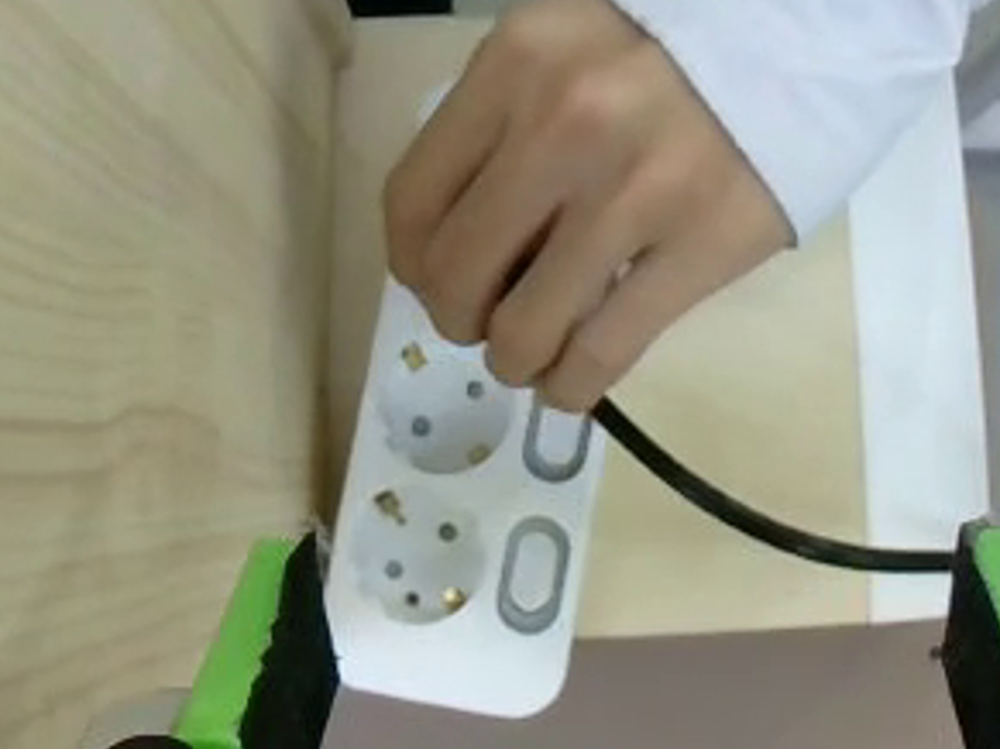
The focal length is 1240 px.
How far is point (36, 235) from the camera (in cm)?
15.0
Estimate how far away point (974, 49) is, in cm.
136.5
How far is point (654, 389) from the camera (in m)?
0.38
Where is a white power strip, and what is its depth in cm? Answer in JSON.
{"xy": [472, 479], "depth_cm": 33.1}
